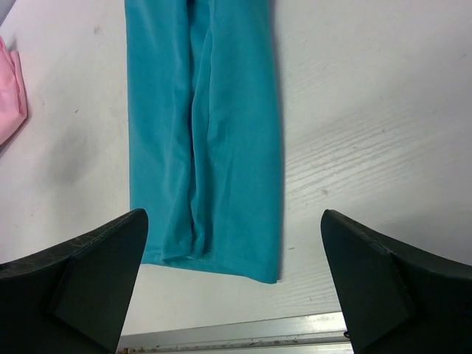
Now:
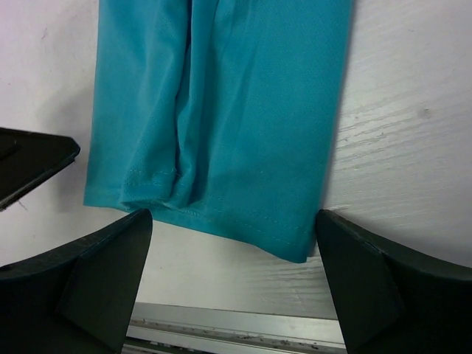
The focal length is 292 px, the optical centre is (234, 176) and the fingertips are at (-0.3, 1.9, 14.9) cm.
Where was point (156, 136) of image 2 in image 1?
[179, 216]
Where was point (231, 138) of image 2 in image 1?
[224, 212]
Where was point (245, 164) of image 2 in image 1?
[234, 227]
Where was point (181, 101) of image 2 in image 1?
[191, 192]
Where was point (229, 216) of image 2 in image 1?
[228, 260]
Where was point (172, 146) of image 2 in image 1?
[189, 220]
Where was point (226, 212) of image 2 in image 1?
[227, 257]
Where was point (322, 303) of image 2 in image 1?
[292, 307]
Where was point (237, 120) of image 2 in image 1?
[227, 201]
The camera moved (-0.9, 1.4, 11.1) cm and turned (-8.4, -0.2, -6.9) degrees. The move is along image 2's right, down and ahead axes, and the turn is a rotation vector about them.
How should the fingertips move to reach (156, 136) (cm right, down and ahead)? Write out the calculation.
Match in image 1: (179, 216)
Lens distortion: small
With the camera's turn undone = (179, 216) rotated by (8.4, 0.2, 6.9) degrees = (179, 166)
Shift in y = 166 - 136 = 30 px
Pixels from centre = 166 - 176 = -10 px
Depth = (focal length * move down - pixels from centre * move ahead) / shift = (292 * 1.4 - (-10) * 11.1) / 30 = (408.8 - (-111)) / 30 = 519.8 / 30 = 17.3 cm
Right of the camera = (x - centre x) * depth / focal length = (156 - 234) * 17.3 / 292 = -4.6 cm
Down from the camera = (y - centre y) * depth / focal length = (136 - 176) * 17.3 / 292 = -2.4 cm
Offset = (right, down, depth) - fingertips = (-4.6, -2.4, 17.3) - (-0.3, 1.9, 14.9) = (-4.3, -4.3, 2.4) cm
Is that point where the fingertips would close? no
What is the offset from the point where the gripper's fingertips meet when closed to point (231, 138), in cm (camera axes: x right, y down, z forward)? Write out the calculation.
Match in image 1: (224, 212)
Lens distortion: small
With the camera's turn undone = (224, 212) rotated by (8.4, 0.2, 6.9) degrees = (223, 168)
Shift in y = 168 - 138 = 30 px
Pixels from centre = 168 - 176 = -8 px
Depth = (focal length * move down - pixels from centre * move ahead) / shift = (292 * 1.4 - (-8) * 11.1) / 30 = (408.8 - (-88.8)) / 30 = 497.6 / 30 = 16.6 cm
Right of the camera = (x - centre x) * depth / focal length = (231 - 234) * 16.6 / 292 = -0.2 cm
Down from the camera = (y - centre y) * depth / focal length = (138 - 176) * 16.6 / 292 = -2.2 cm
Offset = (right, down, depth) - fingertips = (-0.2, -2.2, 16.6) - (-0.3, 1.9, 14.9) = (0.1, -4.1, 1.7) cm
Is that point where the fingertips would close? no
